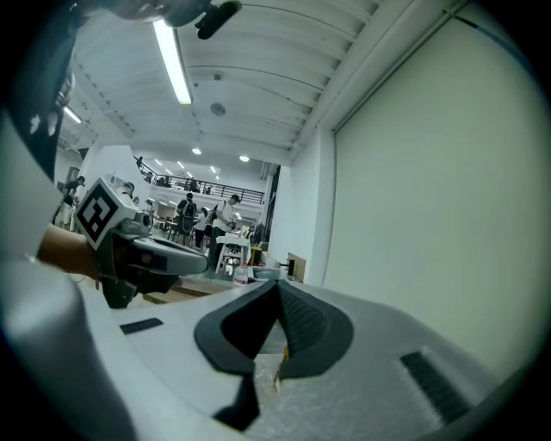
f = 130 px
In the comparison between point (x=265, y=250) and point (x=229, y=285), the closer to the camera is point (x=229, y=285).
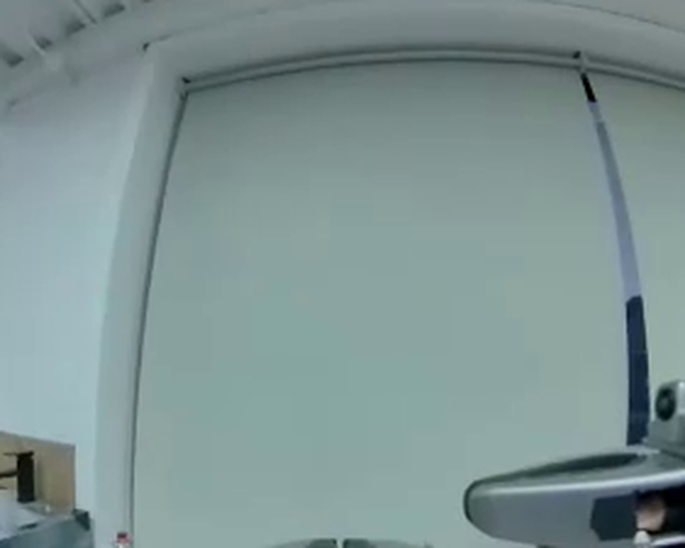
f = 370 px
In the comparison between point (x=503, y=86) and point (x=67, y=235), the closer to the camera is point (x=67, y=235).
